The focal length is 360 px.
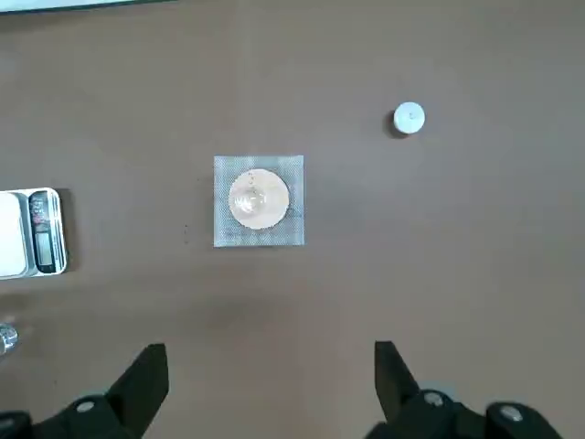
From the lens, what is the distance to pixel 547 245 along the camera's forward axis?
0.624m

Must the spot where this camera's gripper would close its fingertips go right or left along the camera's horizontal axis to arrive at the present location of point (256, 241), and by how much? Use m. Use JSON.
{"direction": "left", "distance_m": 0.043}

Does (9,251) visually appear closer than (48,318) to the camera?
Yes

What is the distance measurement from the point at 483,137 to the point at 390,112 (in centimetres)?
17.1

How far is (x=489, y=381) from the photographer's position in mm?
630

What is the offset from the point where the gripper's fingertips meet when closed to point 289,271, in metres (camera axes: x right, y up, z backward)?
(0.001, -0.033, -0.466)

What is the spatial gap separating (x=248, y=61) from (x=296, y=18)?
11.2 cm

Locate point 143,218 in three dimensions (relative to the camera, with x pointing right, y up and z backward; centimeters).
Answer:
(-26.3, 0.5, -61.7)

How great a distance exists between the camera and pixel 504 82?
614 millimetres

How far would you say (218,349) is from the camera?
625 mm

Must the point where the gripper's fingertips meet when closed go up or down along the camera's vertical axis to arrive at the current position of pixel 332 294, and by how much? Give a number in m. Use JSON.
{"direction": "down", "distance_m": 0.076}

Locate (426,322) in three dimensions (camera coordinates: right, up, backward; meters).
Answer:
(0.236, -0.180, -0.626)

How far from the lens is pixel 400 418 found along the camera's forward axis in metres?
0.092

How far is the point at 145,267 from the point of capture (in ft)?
2.031

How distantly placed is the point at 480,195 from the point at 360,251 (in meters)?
0.233

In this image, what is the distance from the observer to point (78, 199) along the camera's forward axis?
614 mm

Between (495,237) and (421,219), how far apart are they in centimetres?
13.6

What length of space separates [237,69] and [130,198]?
0.293 metres

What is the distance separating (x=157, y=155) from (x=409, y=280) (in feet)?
1.612

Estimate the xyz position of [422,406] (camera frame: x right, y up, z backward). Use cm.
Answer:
(3.4, -4.9, -9.4)

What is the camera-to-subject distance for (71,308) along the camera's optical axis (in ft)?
2.035

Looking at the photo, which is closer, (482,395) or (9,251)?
(9,251)

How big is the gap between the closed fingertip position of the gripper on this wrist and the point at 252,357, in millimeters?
510

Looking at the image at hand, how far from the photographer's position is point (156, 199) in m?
0.616
